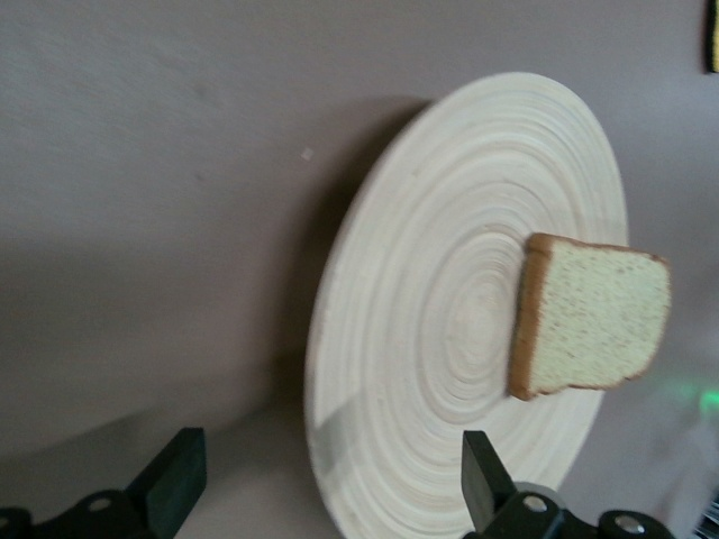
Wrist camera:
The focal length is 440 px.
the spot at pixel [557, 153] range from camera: 27.9 cm
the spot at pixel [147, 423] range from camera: 16.9 cm
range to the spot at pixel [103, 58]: 14.3 cm
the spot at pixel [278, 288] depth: 19.8 cm
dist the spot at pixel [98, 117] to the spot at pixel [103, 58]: 1.9 cm
